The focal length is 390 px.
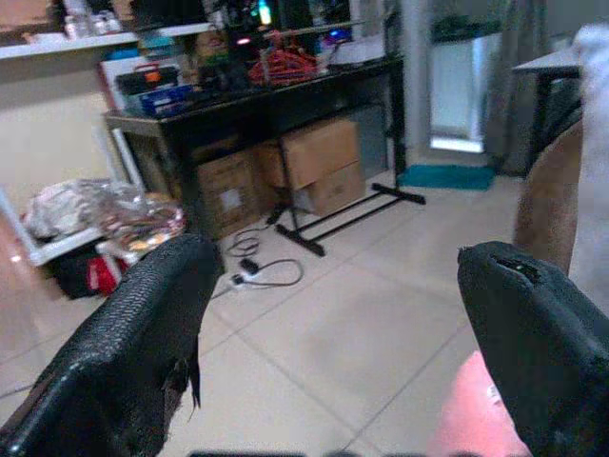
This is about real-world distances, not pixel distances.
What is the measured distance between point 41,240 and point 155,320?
6.127 feet

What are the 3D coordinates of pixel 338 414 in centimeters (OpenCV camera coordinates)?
(7.2, 48.1, 100.2)

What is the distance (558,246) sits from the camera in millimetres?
641

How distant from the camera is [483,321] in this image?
0.292ft

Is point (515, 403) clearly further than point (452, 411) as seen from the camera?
No

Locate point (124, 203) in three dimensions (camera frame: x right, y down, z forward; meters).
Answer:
(-0.651, -0.088, 1.351)

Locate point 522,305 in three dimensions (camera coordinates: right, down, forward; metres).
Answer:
(0.040, 0.014, 0.073)

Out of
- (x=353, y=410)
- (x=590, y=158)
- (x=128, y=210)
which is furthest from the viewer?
(x=128, y=210)

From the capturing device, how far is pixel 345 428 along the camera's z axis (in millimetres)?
968

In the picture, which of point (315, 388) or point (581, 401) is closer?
point (581, 401)

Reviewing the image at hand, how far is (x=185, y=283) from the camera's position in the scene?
0.075 m

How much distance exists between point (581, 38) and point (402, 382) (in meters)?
0.920

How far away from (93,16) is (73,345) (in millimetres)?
2185

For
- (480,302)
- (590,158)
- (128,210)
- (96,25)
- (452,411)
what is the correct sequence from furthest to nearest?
1. (96,25)
2. (128,210)
3. (452,411)
4. (590,158)
5. (480,302)

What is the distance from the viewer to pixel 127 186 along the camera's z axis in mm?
1594

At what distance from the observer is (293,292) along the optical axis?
1469mm

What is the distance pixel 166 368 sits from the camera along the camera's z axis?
0.237 feet

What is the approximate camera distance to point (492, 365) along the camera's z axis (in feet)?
0.281

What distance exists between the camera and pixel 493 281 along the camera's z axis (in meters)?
0.085

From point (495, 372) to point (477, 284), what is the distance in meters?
0.021

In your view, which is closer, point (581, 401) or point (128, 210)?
point (581, 401)

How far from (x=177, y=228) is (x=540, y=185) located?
120.1 centimetres

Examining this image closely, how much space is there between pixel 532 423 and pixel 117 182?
1757 mm
